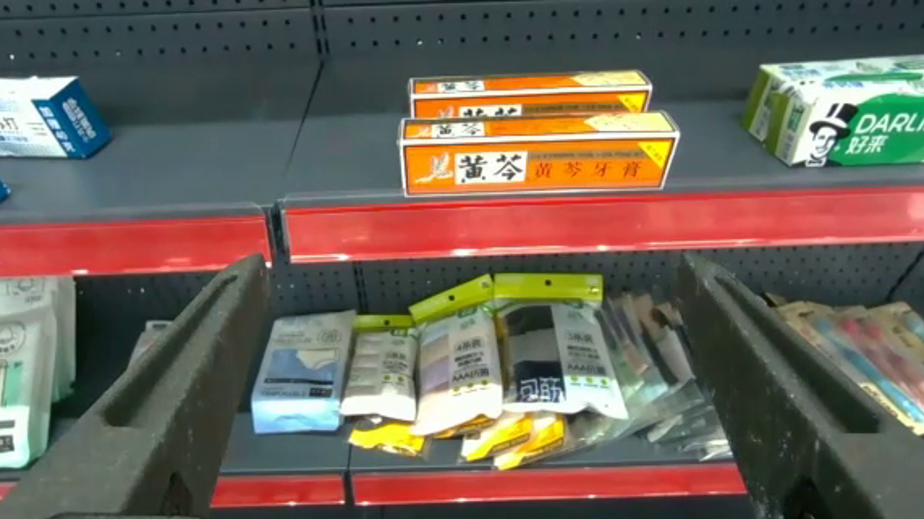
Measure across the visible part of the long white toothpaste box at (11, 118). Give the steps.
True span ~ 6.3 cm
Edges: (11, 80), (11, 156)
Span in the image = 156 - 80 = 76 px
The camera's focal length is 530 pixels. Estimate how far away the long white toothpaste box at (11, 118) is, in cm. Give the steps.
Distance = focal length * true span / span in the image = 530 * 6.3 / 76 = 43.9 cm
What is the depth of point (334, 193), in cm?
37.4
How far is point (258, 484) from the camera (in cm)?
69.4
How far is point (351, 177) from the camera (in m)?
0.399
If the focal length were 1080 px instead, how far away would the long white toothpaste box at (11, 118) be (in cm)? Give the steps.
Distance = focal length * true span / span in the image = 1080 * 6.3 / 76 = 89.5 cm
